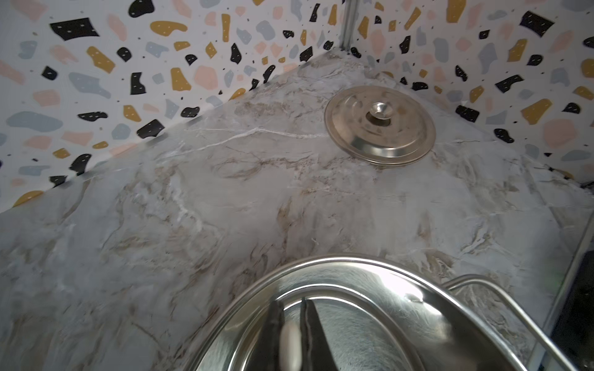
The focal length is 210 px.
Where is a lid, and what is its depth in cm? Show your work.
Location: (378, 124)
Edges: (327, 105), (432, 145)
Size in pixels = √((432 − 327)² + (145 − 105)²) = 112 px
Actual size ≈ 25.9 cm
Depth = focal length × actual size ÷ size in pixels = 210 × 25.9 ÷ 112 = 48.6 cm
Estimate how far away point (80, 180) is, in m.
0.414
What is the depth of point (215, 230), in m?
0.367
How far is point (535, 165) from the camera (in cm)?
44.9
